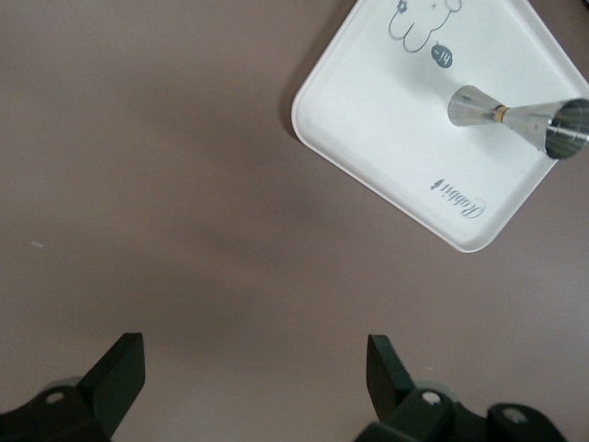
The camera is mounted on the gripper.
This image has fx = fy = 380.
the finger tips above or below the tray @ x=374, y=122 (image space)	Below
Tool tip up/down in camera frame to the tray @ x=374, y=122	Up
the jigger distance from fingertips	29.0 cm
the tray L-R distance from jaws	10.2 cm to the right
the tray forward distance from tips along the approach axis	21.4 cm
